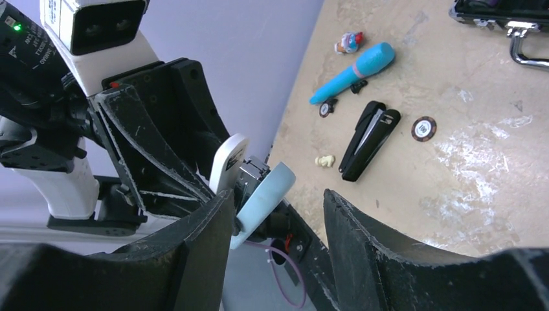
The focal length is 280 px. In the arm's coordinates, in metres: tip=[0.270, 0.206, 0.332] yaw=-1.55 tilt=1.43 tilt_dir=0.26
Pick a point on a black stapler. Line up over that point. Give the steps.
Black stapler: at (378, 121)
Going straight down, the gripper lands at: (536, 255)
Offset right in the image ≈ -0.126 m
Offset up in the image ≈ 0.231 m
Image right, in the arm's axes = (cos(yaw), sin(yaw)) = (cos(-1.55), sin(-1.55)) = (0.021, -1.000)
Image up, in the arm's axes = (-sin(yaw), cos(yaw)) = (1.000, 0.021)
Move = offset right · image right + offset up · image up = -0.126 · (0.021, -1.000) + 0.231 · (1.000, 0.021) = (0.228, 0.131) m
Goal = tip + move = (0.270, 0.206) + (0.228, 0.131) = (0.498, 0.337) m
Distance to move = √(0.228² + 0.131²) = 0.263 m
Lined up before moving (within 0.02 m)? 0.263 ≥ 0.02, so no
